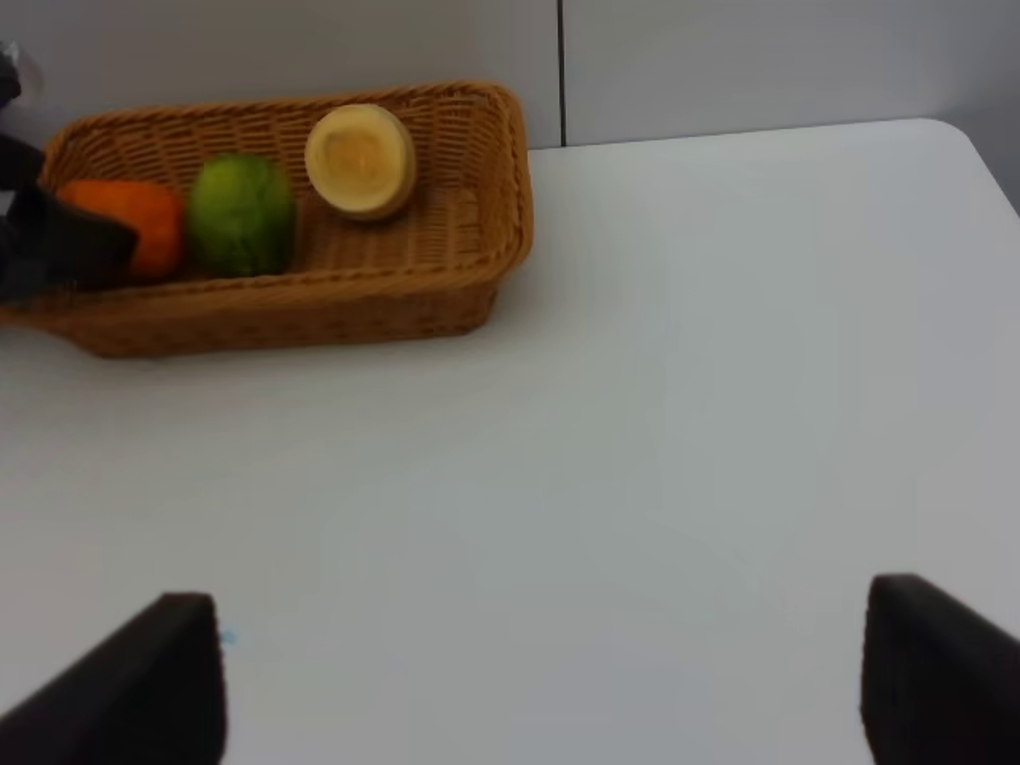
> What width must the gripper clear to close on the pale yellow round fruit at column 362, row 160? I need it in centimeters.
Roughly 6.4 centimeters.
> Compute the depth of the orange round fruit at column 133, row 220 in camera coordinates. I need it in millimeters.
Looks like 521 millimeters.
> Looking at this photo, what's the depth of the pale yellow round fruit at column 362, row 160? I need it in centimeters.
It's 57.0 centimeters away.
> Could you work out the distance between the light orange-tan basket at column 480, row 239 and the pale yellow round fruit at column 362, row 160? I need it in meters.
0.084 meters or so.
